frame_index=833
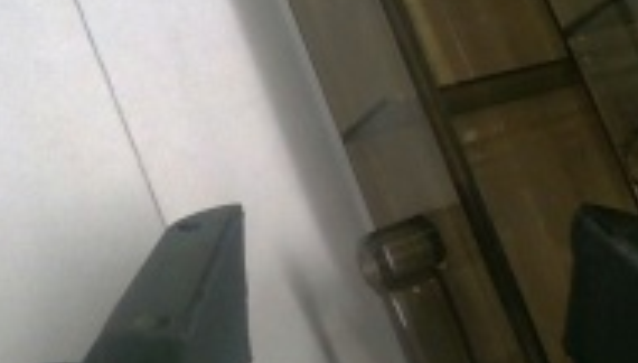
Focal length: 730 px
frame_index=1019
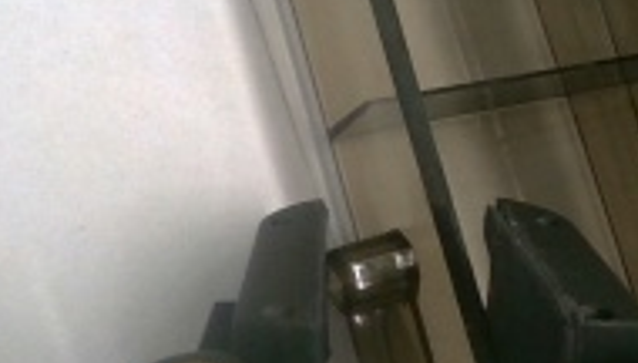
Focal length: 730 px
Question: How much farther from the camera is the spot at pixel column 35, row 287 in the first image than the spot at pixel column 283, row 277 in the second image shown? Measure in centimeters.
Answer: 3.3 centimeters

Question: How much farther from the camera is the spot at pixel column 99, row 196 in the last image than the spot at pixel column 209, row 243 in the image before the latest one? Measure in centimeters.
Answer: 2.2 centimeters

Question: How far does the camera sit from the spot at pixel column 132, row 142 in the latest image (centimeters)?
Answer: Around 11.2 centimeters

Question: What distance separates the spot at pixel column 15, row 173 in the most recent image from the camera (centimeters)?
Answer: Around 10.5 centimeters

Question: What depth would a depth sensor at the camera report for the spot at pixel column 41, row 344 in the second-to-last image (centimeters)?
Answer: Around 10.8 centimeters

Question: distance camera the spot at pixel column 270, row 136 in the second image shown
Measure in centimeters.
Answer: Around 11.9 centimeters

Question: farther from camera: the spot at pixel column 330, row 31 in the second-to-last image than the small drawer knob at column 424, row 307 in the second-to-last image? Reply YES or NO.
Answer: YES

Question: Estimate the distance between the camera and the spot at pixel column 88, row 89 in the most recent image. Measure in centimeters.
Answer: Around 11.1 centimeters

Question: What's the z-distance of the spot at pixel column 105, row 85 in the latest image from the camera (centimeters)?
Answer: Around 11.2 centimeters

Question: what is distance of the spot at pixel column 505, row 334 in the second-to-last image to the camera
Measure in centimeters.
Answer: Around 10.2 centimeters

